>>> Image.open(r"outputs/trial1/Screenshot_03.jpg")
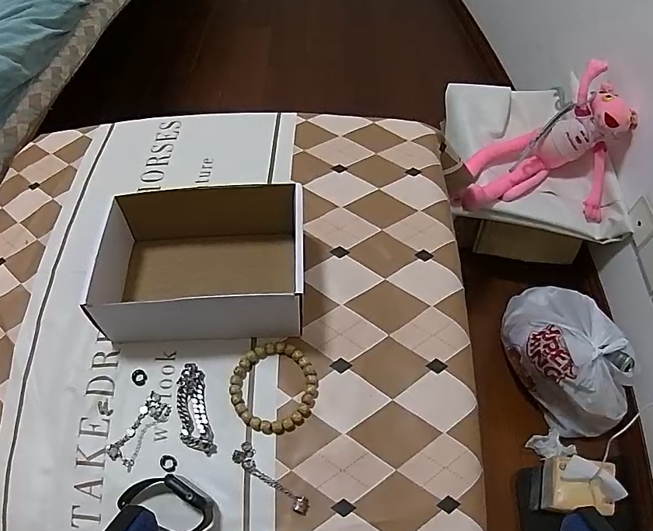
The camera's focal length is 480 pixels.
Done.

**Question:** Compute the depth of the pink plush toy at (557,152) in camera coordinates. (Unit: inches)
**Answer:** 35.2

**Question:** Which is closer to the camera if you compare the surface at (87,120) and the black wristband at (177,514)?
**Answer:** black wristband at (177,514)

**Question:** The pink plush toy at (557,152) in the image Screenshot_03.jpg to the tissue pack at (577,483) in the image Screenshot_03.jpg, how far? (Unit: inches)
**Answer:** 25.5

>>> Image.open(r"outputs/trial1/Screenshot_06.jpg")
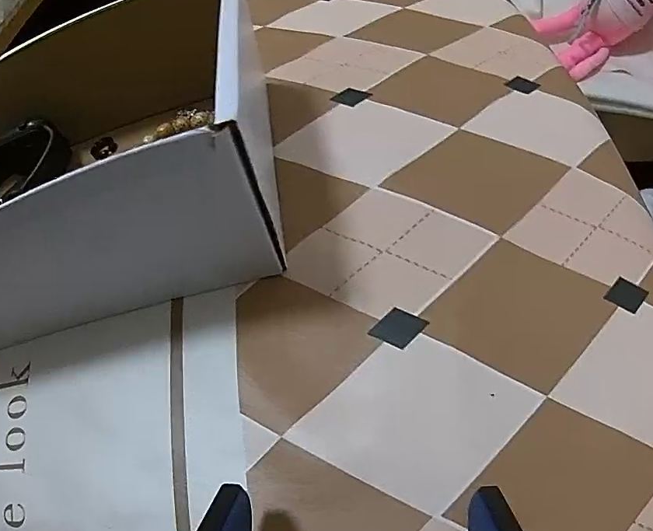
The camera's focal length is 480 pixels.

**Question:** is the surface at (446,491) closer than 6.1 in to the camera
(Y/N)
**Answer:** Y

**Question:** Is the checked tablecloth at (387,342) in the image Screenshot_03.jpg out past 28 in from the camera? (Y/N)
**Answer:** N

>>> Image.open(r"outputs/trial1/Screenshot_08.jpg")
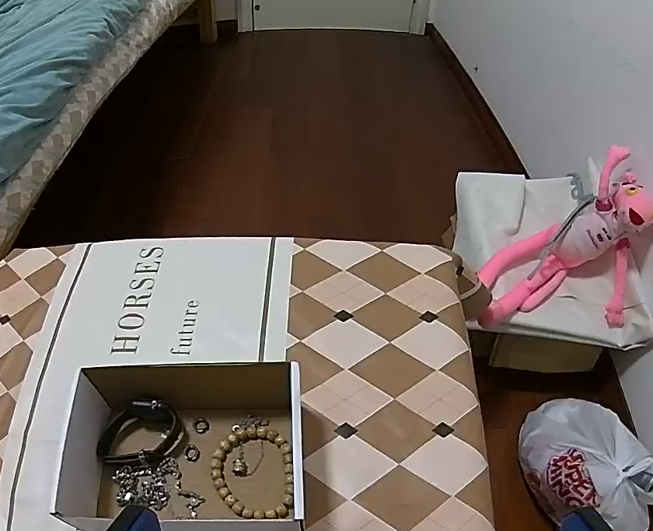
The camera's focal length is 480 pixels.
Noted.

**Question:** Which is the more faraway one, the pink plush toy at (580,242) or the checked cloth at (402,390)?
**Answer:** pink plush toy

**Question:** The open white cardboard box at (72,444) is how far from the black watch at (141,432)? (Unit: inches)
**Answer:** 3.0

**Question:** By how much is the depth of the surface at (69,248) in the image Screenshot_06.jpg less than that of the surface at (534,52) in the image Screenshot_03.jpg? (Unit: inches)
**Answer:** 41.6

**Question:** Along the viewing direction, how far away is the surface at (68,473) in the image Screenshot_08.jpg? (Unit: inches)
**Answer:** 11.4

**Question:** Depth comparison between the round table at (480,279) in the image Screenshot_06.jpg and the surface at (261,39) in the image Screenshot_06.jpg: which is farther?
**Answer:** surface at (261,39) in the image Screenshot_06.jpg

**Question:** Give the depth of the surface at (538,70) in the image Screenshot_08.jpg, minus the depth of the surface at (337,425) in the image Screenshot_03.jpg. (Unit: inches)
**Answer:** 32.1

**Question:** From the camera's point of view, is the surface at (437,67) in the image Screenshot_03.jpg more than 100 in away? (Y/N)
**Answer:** N

